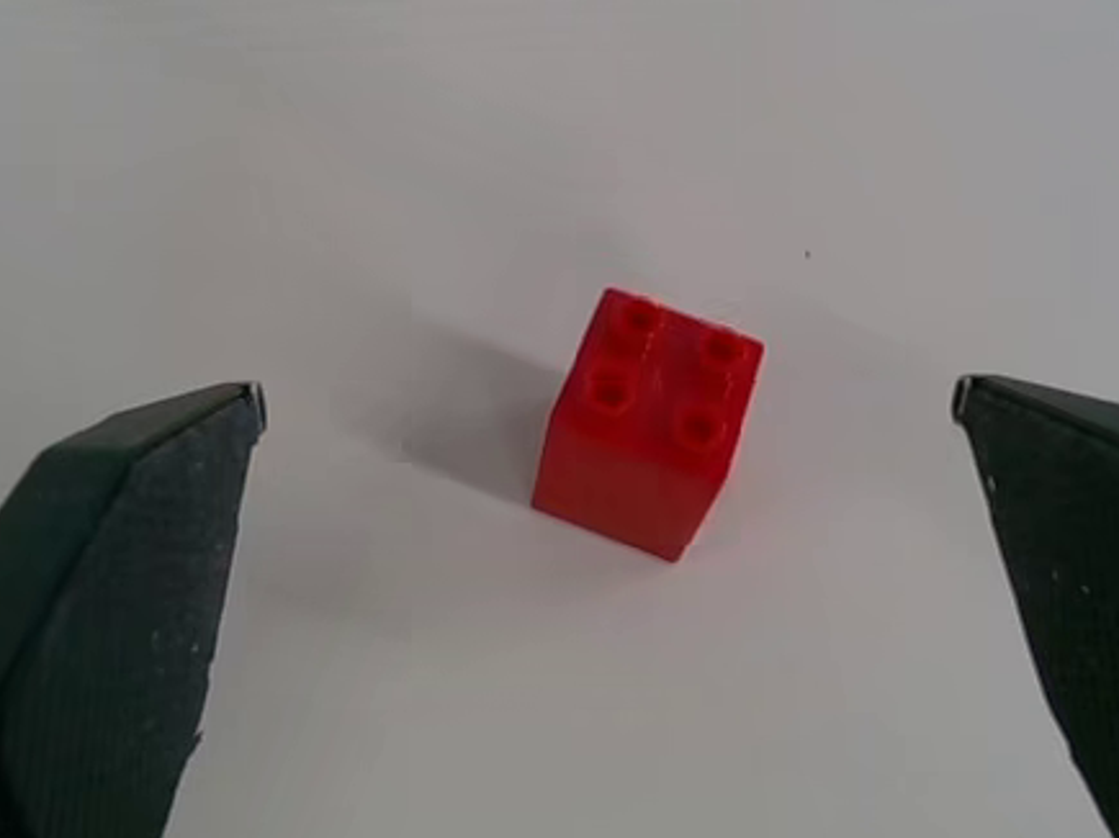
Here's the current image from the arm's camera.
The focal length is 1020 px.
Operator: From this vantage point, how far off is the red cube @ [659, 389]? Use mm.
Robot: 168 millimetres
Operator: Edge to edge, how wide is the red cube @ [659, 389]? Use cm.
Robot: 2.9 centimetres
